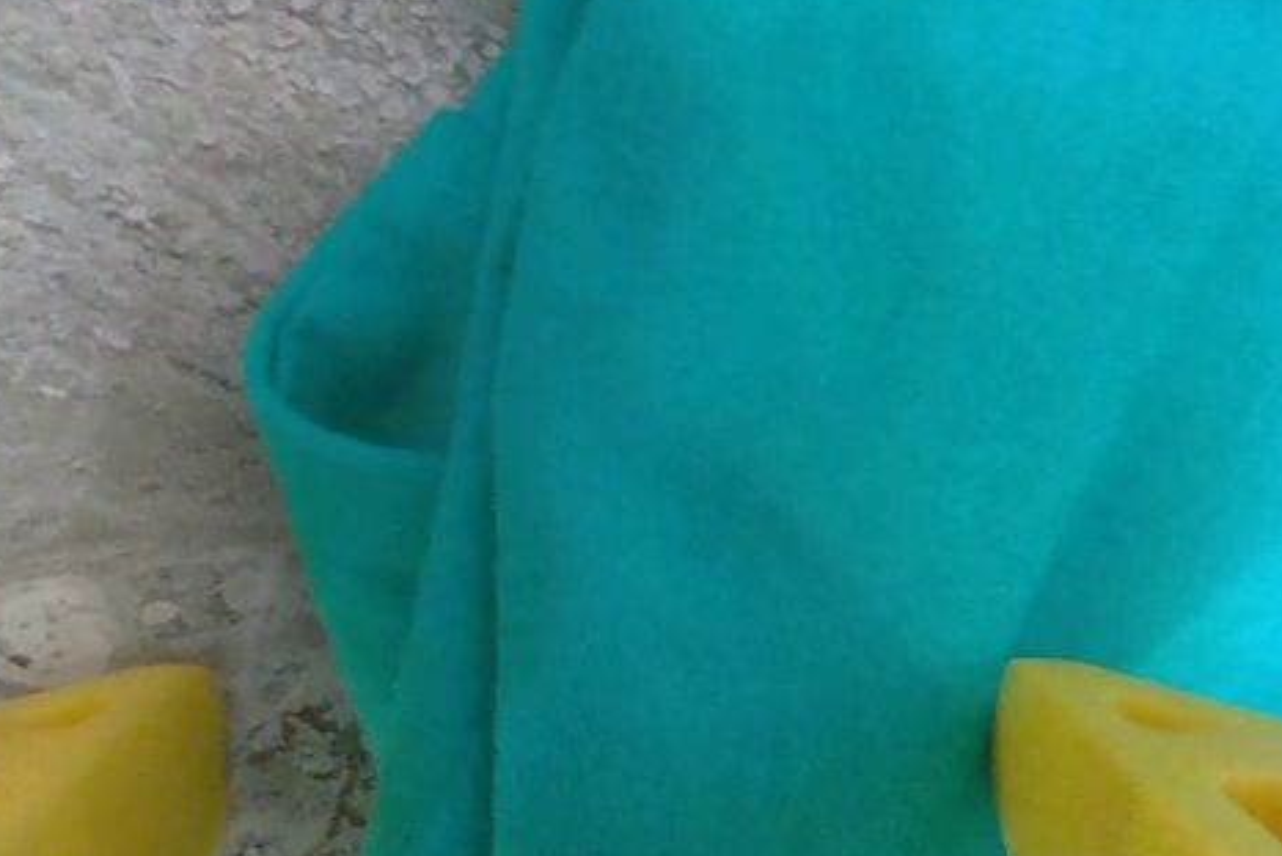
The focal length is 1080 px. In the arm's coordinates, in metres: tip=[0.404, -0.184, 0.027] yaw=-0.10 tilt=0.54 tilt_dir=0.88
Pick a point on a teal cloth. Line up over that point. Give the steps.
Teal cloth: at (939, 260)
Where the gripper would land: (606, 721)
Error right in the image ≈ 0.021 m
Error up in the image ≈ 0.039 m
Image right, in the arm's axes = (cos(yaw), sin(yaw)) = (cos(-0.10), sin(-0.10)) = (0.995, -0.100)
Image up, in the arm's axes = (-sin(yaw), cos(yaw)) = (0.100, 0.995)
Move = error right × image right + error up × image up = 0.021 × (0.995, -0.100) + 0.039 × (0.100, 0.995) = (0.025, 0.037) m
New position = tip + move = (0.404, -0.184) + (0.025, 0.037) = (0.429, -0.147) m
Length of the move = √(0.025² + 0.037²) = 0.045 m
Lined up before moving (within 0.02 m)? 0.045 ≥ 0.02, so no
